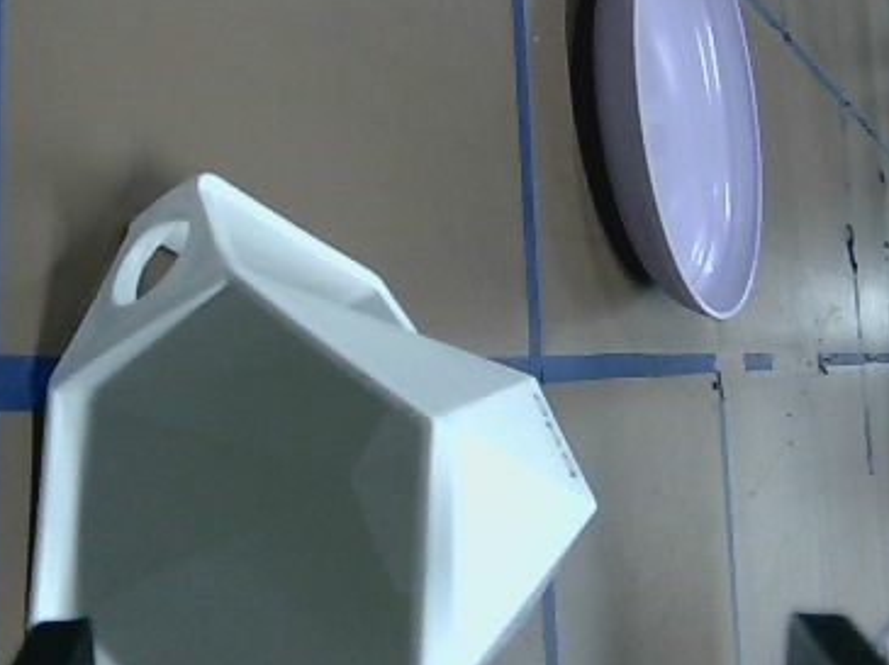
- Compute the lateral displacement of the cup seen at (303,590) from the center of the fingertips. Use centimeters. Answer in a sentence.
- Centering the tool tip on the cup seen at (303,590) calls for a sideways translation of 2.1 centimeters left.
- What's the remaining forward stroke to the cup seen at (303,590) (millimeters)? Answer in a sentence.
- To be level with the cup seen at (303,590), the gripper must still advance 13 millimeters.
